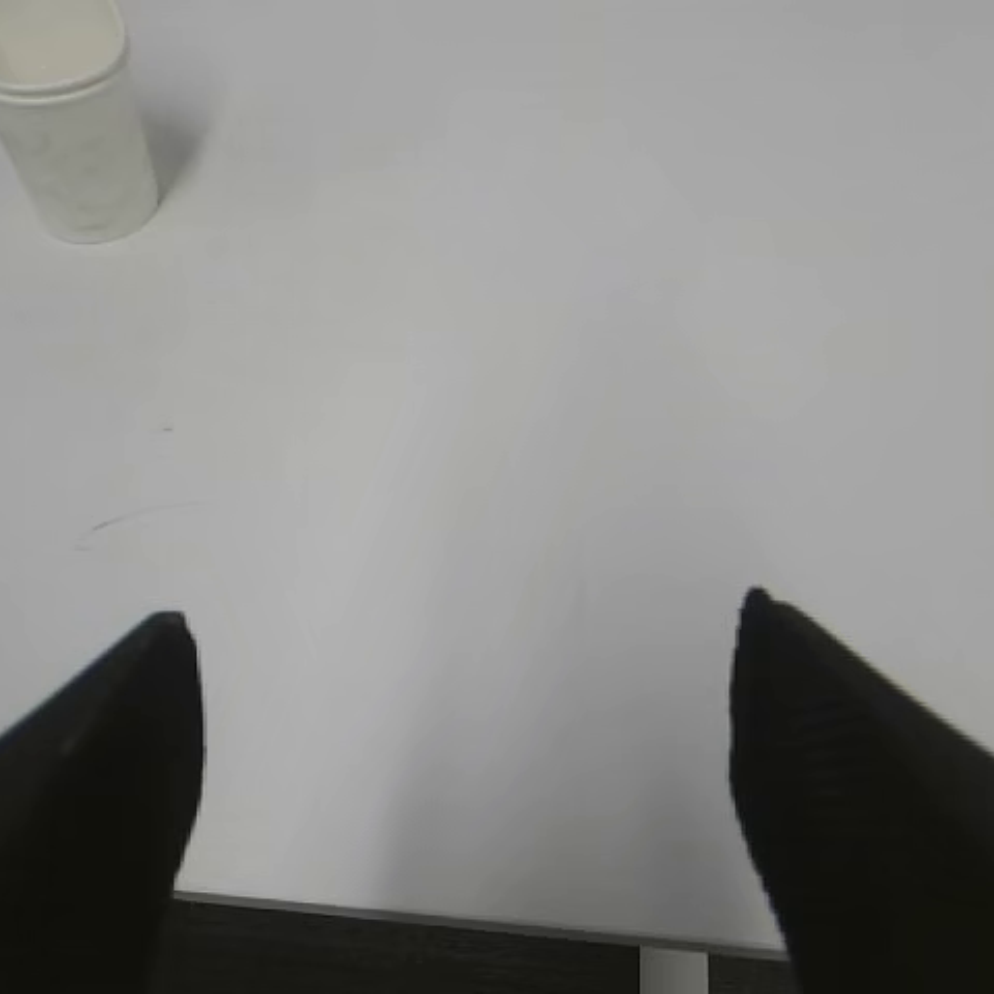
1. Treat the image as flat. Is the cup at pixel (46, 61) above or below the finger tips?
above
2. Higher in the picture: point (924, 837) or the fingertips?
the fingertips
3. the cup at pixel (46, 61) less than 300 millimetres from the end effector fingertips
no
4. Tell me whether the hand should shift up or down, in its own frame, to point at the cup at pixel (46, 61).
up
